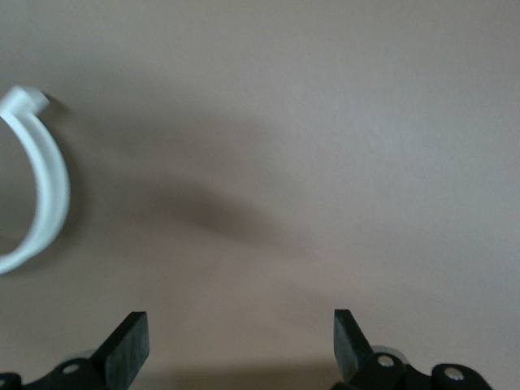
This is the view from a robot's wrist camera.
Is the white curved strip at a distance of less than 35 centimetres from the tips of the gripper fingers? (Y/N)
Y.
